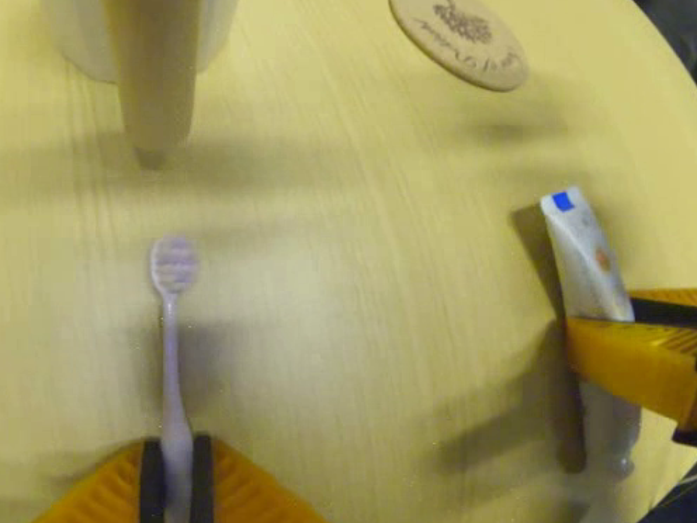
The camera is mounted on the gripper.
the spot at pixel (423, 515) depth (from camera):
164 mm.
the pale lilac toothbrush at (173, 333) depth (from camera):
136 mm.
the spot at pixel (179, 430) depth (from camera):
123 mm.
the coaster at (458, 33) depth (from camera):
239 mm.
the spot at pixel (423, 454) depth (from camera):
168 mm.
the spot at pixel (448, 288) depth (from camera):
189 mm.
distance the coaster at (458, 33) to the pale lilac toothbrush at (173, 333):
247 mm.
